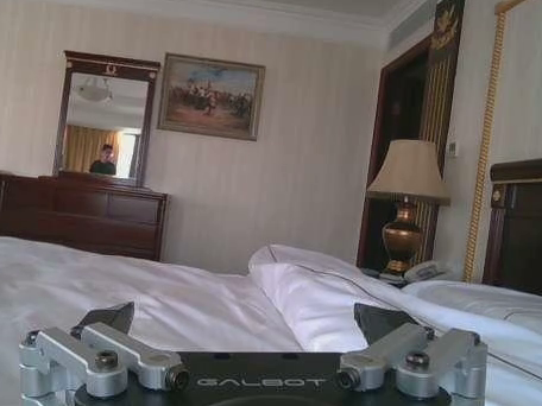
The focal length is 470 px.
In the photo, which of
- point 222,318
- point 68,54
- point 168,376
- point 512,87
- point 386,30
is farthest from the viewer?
point 386,30

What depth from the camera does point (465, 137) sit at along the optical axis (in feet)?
8.37

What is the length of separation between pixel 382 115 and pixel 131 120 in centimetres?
197.2

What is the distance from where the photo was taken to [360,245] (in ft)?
12.52

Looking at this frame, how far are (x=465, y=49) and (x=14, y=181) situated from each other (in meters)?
2.93

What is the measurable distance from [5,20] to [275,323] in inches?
141.99

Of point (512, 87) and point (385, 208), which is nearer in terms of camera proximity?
point (512, 87)

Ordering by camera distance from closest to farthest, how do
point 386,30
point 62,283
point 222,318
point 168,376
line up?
point 168,376 < point 222,318 < point 62,283 < point 386,30

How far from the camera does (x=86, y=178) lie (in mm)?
3519

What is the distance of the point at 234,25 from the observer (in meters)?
3.73

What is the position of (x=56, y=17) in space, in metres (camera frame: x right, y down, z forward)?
(-1.692, -1.474, 3.516)

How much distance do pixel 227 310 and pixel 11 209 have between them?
101.05 inches

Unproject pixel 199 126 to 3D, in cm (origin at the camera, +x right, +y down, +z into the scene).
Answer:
(-57.7, -61.2, 369.0)

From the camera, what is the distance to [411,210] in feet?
8.47

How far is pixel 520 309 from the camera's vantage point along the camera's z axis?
1.48m

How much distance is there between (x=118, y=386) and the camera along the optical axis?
11.8cm

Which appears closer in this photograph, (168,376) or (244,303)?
(168,376)

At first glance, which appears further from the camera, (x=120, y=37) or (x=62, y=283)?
(x=120, y=37)

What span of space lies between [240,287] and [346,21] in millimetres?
3067

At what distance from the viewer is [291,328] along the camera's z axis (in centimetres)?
96.5

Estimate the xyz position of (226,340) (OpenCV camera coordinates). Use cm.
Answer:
(-8.4, 25.7, 86.5)

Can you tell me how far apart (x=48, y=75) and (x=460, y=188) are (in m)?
3.05

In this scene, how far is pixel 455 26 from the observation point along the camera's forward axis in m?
2.75
